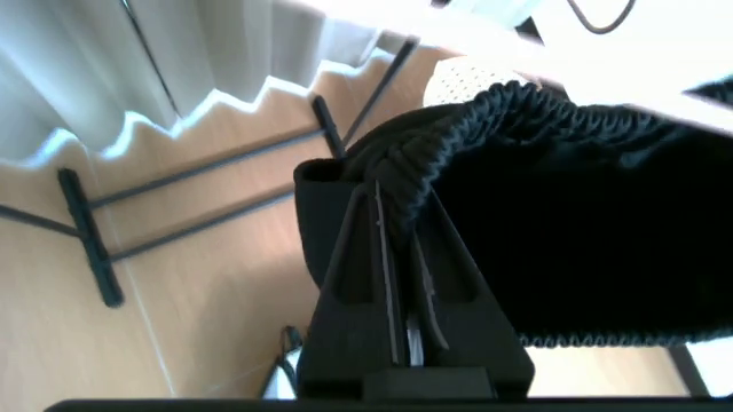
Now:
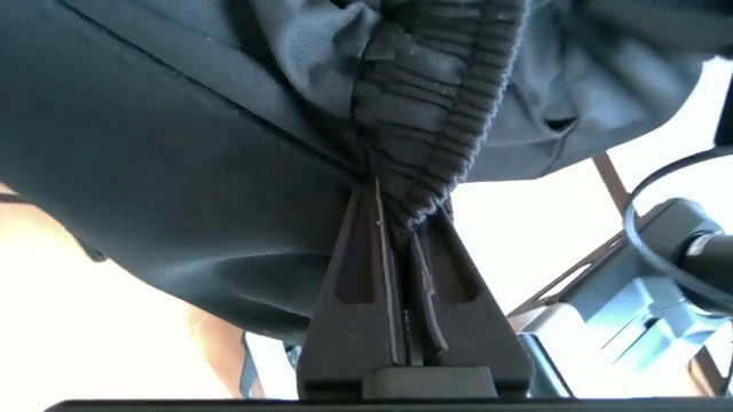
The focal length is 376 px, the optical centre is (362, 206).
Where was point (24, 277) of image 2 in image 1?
[29, 307]
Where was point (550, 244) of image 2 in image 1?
[586, 368]
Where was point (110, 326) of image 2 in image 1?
[100, 380]
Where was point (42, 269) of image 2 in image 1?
[51, 302]
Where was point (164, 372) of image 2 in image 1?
out of view
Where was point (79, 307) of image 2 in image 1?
[74, 351]
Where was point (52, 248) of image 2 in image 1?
[67, 281]
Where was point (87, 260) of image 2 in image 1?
[99, 300]
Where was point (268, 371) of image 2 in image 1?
out of view
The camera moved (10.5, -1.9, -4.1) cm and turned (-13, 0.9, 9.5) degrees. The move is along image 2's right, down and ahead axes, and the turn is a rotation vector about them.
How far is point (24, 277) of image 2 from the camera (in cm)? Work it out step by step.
Match in image 1: (29, 307)
Lens distortion: small
Without the rotation = (29, 307) rotated by (13, -0.9, -9.5) degrees = (49, 272)
Parallax in x = 49 - 24 = 25 px
Pixels from centre = 49 - 362 = -313 px
Depth = (focal length * move right - pixels from centre * move ahead) / parallax = (376 * 10.5 - (-313) * (-4.1)) / 25 = (3948 - 1283.3) / 25 = 2664.7 / 25 = 106.6 cm
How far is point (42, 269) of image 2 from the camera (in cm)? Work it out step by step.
Match in image 1: (51, 302)
Lens distortion: small
Without the rotation = (51, 302) rotated by (13, -0.9, -9.5) degrees = (68, 264)
Parallax in x = 68 - 42 = 26 px
Pixels from centre = 68 - 362 = -294 px
Depth = (focal length * move right - pixels from centre * move ahead) / parallax = (376 * 10.5 - (-294) * (-4.1)) / 26 = (3948 - 1205.4) / 26 = 2742.6 / 26 = 105.5 cm
